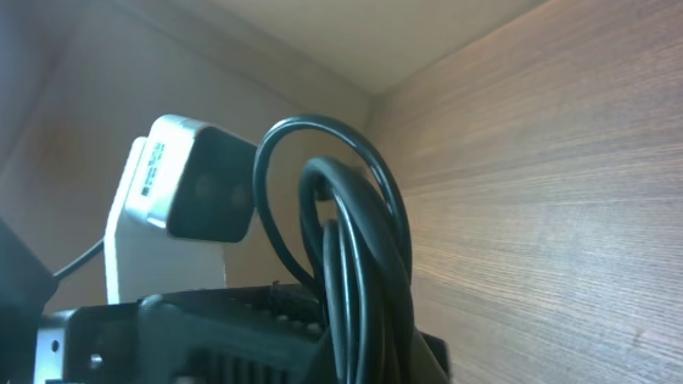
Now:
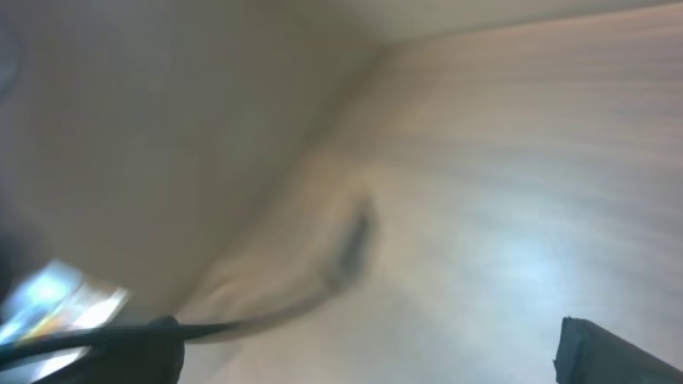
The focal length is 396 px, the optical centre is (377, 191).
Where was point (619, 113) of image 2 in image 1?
[598, 64]
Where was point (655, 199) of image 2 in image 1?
[659, 117]
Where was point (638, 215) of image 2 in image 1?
[650, 136]
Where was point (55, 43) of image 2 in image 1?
[93, 188]
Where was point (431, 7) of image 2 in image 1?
[403, 50]
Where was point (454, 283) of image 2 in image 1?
[508, 267]
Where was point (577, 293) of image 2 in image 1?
[624, 225]
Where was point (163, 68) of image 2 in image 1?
hidden
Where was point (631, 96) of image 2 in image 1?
[602, 46]
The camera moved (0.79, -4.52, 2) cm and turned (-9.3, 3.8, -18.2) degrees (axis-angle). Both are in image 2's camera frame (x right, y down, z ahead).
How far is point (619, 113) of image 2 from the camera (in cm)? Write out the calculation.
Match in image 1: (598, 64)
Lens distortion: small
Without the rotation = (598, 64) rotated by (9.3, -3.8, 18.2) degrees = (614, 71)
Disparity in y = 71 − 113 = -42 px
Pixels from centre = 71 − 191 = -120 px
Depth = (focal length × move down − pixels from centre × move ahead) / disparity = (396 × (-4.52) − (-120) × 2) / (-42) = (-1789.92 − (-240)) / (-42) = -1549.92 / (-42) = 36.9 cm
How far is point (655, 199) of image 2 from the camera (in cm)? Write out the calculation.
Match in image 1: (659, 117)
Lens distortion: small
Without the rotation = (659, 117) rotated by (9.3, -3.8, 18.2) degrees = (646, 142)
Disparity in y = 142 − 199 = -57 px
Pixels from centre = 142 − 191 = -49 px
Depth = (focal length × move down − pixels from centre × move ahead) / disparity = (396 × (-4.52) − (-49) × 2) / (-57) = (-1789.92 − (-98)) / (-57) = -1691.92 / (-57) = 29.7 cm
